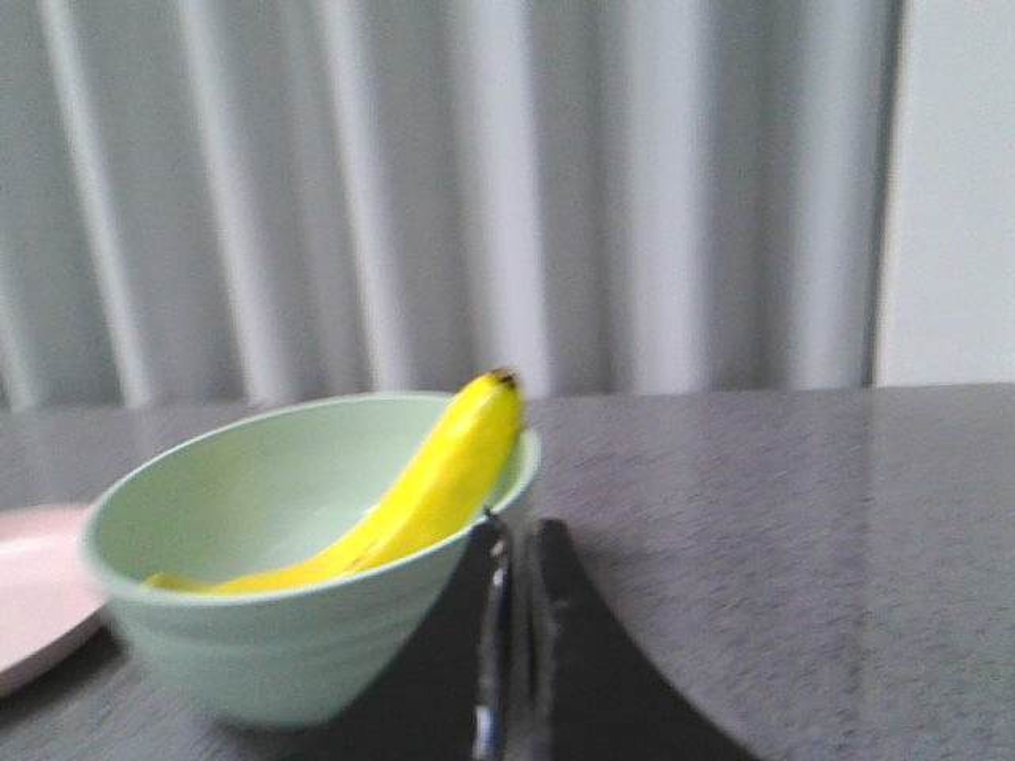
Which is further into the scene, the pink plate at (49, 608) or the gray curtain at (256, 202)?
The gray curtain.

